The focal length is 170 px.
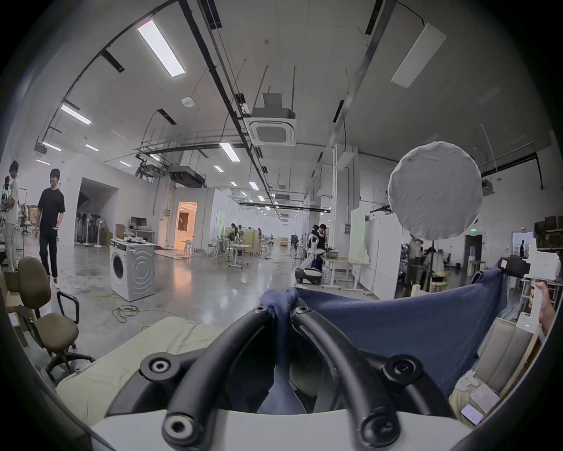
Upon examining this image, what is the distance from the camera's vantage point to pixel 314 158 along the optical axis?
23.863ft

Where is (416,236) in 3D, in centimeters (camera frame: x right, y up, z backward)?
(118.0, -9.3, -115.5)

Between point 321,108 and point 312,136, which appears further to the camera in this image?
point 312,136

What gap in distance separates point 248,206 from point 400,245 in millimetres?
6686

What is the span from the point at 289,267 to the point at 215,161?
603.6 cm

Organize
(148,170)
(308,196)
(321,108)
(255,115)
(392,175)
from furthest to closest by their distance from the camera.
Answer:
(308,196)
(148,170)
(321,108)
(255,115)
(392,175)

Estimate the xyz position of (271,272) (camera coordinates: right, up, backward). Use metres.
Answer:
(-0.335, -1.488, -5.177)

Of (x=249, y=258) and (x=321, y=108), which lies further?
(x=249, y=258)

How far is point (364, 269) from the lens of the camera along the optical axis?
13.003 feet

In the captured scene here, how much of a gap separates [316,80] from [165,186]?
23.346 feet

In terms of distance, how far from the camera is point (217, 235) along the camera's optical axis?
23.462 feet

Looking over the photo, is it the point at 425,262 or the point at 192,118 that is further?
the point at 192,118

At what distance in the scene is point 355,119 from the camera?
442.0 cm

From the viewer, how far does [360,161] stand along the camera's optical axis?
6.566m

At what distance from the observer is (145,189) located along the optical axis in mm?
5683

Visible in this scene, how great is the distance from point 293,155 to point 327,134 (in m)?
2.096

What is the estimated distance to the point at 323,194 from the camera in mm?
7500

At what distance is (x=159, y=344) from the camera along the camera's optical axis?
64.2 cm

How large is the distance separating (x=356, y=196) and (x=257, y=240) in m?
4.611

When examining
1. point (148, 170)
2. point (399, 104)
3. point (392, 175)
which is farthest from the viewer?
point (148, 170)

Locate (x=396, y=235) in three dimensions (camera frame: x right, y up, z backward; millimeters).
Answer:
(2069, -165, -2558)

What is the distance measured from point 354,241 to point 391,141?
432.6 centimetres

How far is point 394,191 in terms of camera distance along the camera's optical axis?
1098 mm
